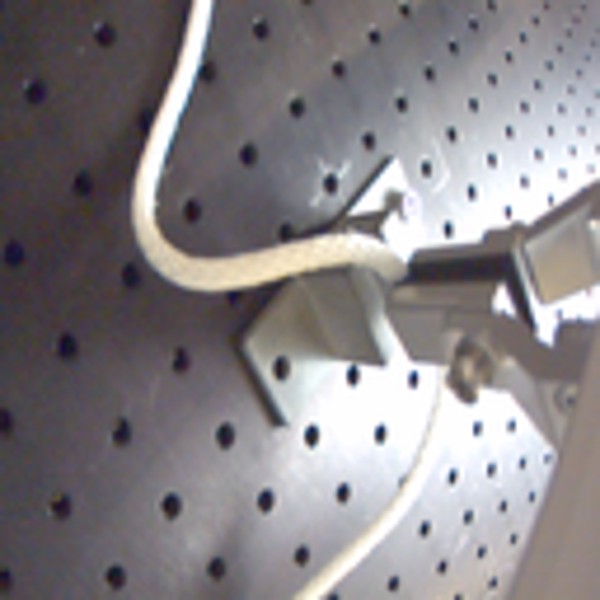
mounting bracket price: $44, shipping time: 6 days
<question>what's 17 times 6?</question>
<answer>17 times 6 is 102.</answer>
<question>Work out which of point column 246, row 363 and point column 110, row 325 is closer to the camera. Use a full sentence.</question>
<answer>Of point column 246, row 363 and point column 110, row 325, the shallower in depth is point column 110, row 325.</answer>
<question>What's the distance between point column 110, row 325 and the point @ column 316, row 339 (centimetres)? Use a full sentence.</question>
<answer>The direct distance between point column 110, row 325 and the point @ column 316, row 339 works out to 7.0 cm.</answer>
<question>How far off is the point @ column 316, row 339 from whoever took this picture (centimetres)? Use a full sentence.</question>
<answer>The point @ column 316, row 339 has a depth from the camera of 17.1 cm.</answer>
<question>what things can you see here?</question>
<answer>i can see a dark surface full of holes, pale cords, metal bracket pieces, a screw-like fastener and a dark connector-like part.</answer>
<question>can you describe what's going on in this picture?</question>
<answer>it's a slightly blurry close-up of a dark metal surface covered in rows of small holes. a pale cord curves across it to a dark connector-like part, next to some angled metal brackets. bright light glares off the surface around the brackets.</answer>
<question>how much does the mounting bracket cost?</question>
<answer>the mounting bracket costs $44.</answer>
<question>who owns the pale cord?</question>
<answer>i can't tell who owns it from a photo.</answer>
